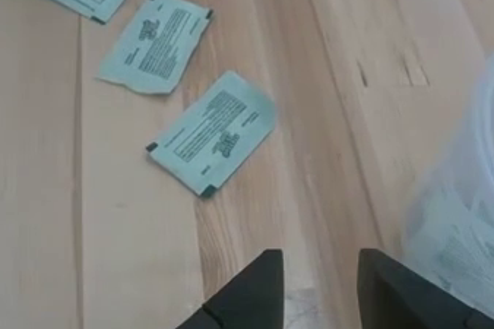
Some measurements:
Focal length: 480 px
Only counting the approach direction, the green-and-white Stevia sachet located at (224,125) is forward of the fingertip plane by 117mm.
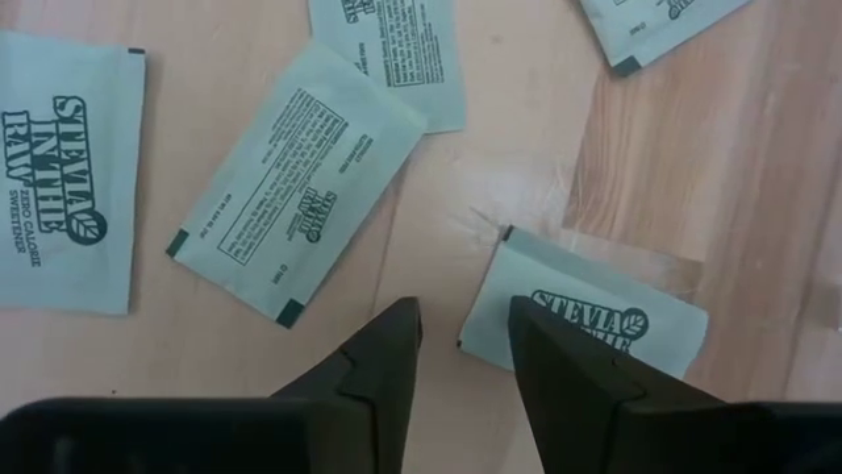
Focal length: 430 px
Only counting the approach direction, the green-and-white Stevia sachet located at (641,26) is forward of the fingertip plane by 30mm.
